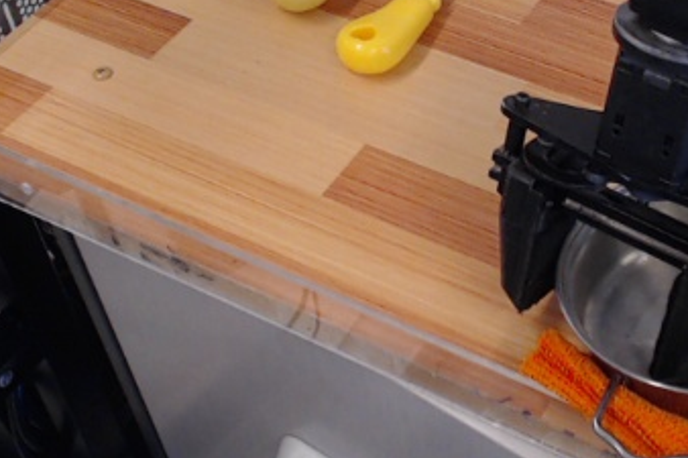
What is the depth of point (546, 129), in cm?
37.9
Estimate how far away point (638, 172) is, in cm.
36.3
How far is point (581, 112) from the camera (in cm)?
39.1
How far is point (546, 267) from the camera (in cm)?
41.0
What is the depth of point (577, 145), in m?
0.37
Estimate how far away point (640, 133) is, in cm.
35.8
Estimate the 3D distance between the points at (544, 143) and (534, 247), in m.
0.03
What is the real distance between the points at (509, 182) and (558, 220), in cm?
2.9
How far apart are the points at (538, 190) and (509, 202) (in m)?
0.01
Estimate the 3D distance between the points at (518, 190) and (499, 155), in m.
0.02
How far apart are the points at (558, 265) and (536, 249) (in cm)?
2.7
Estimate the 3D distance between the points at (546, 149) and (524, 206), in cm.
1.9
